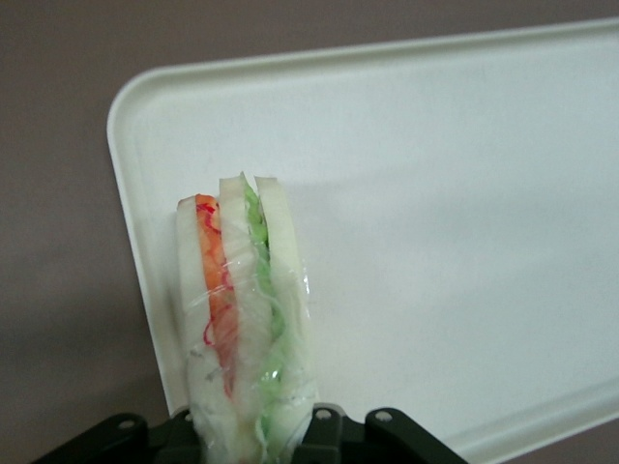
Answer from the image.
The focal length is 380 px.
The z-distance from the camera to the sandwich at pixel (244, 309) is twelve centimetres.
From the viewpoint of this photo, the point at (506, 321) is twenty-five centimetres away.
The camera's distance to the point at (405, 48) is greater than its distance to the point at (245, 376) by thirteen centimetres.
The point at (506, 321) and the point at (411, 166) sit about twelve centimetres from each other.
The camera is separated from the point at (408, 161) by twenty-four centimetres.
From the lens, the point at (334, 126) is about twenty-three centimetres away.
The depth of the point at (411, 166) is twenty-four centimetres.
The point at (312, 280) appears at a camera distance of twenty-two centimetres.
